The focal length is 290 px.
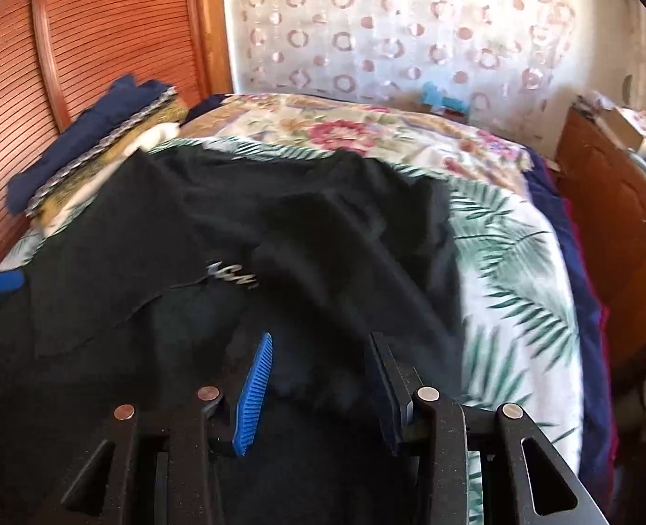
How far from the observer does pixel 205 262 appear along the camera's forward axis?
6.58 inches

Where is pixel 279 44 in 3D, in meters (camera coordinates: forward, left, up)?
(1.519, 0.285, 1.452)

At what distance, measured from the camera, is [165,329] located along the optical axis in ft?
0.45

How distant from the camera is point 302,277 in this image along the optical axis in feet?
0.48

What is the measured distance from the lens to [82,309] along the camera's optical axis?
5.82 inches

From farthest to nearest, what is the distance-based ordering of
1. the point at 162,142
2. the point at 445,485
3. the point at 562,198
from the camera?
1. the point at 562,198
2. the point at 162,142
3. the point at 445,485

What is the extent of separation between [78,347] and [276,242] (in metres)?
0.15

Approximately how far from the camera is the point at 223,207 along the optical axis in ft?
0.67

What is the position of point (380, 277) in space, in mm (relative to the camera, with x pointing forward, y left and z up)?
(136, -27, -7)

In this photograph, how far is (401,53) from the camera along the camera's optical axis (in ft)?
4.48

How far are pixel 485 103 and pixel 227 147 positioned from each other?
175.3 centimetres

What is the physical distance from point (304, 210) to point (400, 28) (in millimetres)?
1778

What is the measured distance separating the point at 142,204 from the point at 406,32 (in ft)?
5.87

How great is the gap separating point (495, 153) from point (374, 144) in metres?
0.46

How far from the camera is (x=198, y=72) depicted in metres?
0.93

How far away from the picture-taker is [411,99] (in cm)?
156.1

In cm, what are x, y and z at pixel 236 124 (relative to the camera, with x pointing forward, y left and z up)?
(92.2, 30.5, 49.2)

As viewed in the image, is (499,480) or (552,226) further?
(552,226)

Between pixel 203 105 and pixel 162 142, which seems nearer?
pixel 162 142

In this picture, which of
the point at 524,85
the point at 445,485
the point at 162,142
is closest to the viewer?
the point at 445,485

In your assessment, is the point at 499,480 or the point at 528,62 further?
the point at 528,62

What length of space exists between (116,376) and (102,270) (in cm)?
9.0

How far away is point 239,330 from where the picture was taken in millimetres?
140
